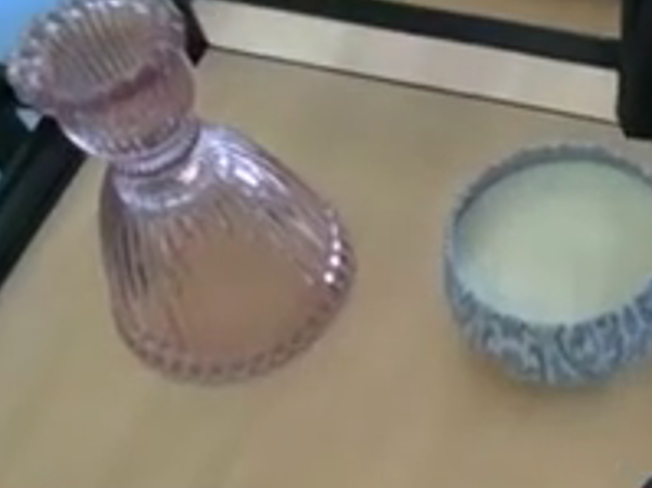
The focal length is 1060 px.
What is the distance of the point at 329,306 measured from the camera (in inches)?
11.98

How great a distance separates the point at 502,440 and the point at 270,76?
159 millimetres

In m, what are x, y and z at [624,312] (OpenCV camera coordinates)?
(0.069, 0.016, 0.241)

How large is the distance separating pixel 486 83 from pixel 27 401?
0.539 ft

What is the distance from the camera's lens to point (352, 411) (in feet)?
0.935

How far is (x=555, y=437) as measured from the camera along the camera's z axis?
0.263 meters

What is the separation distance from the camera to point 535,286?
0.259 meters

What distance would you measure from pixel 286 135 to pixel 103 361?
0.298 ft

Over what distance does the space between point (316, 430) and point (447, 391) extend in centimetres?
3.6

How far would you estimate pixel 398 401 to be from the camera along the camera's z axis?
0.929ft

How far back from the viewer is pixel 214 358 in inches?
11.87

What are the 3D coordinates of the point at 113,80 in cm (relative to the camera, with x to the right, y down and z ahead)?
(-4.3, -3.5, 25.0)

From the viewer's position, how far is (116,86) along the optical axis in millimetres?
249

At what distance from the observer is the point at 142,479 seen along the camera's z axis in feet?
0.953

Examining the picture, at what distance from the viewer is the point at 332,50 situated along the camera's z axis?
0.369 m

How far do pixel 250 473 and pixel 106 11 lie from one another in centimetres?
11.6

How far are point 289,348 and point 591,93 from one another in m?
0.124

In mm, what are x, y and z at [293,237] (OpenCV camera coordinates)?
(-7, -1, 298)
